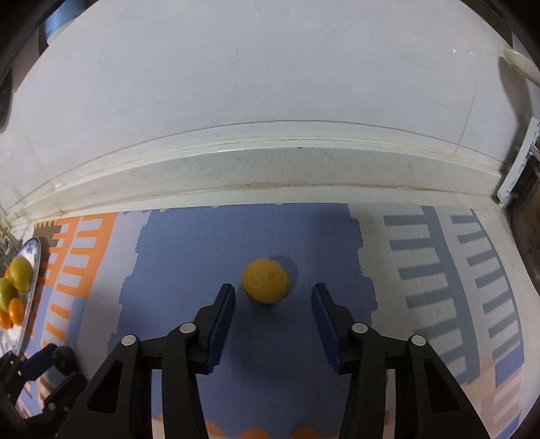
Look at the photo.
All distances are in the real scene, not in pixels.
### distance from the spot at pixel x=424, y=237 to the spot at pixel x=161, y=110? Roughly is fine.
11 in.

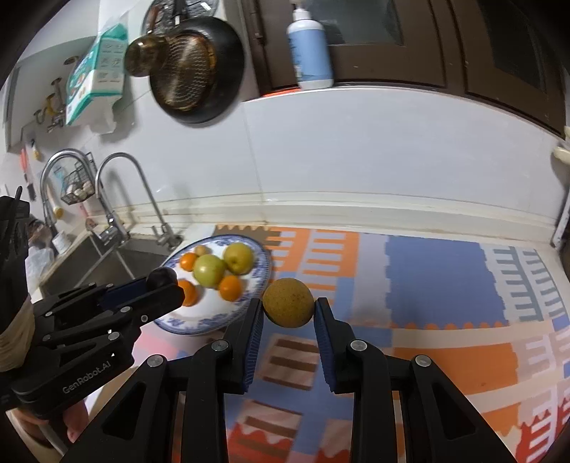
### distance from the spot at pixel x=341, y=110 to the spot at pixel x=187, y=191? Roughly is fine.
16 in.

